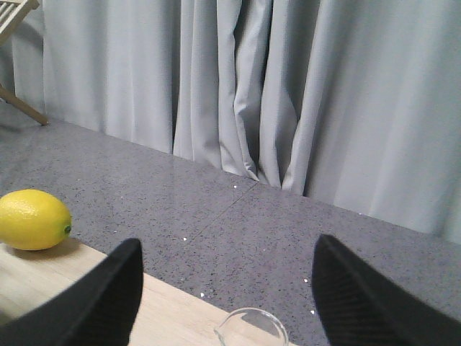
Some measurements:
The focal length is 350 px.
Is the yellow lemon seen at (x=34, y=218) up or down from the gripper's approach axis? down
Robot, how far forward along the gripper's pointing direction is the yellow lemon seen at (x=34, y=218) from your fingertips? 0.224m
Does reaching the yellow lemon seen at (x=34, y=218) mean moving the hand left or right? left
